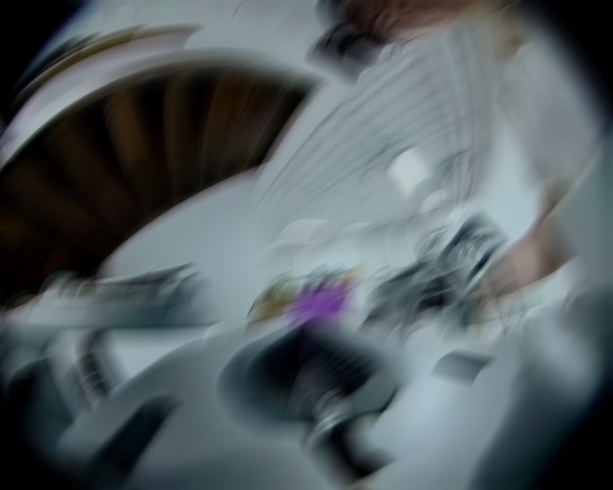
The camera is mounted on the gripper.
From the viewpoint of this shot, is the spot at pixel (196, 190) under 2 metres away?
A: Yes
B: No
A
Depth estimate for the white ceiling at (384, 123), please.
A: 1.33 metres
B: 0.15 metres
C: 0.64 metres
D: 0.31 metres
A
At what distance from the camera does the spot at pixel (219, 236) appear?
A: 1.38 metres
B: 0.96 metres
A
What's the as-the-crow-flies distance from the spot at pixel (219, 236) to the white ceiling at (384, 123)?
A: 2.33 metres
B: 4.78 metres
A
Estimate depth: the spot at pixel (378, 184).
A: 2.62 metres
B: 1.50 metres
A
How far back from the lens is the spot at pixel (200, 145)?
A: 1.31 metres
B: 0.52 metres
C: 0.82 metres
C
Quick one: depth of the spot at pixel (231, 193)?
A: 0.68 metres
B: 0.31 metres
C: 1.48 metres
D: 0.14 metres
C
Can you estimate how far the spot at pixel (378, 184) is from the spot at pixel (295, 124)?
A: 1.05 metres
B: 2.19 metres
B
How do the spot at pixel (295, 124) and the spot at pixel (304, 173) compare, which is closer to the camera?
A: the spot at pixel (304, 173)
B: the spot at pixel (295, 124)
B
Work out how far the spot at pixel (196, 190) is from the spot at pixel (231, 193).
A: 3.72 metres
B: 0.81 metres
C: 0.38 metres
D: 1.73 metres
C
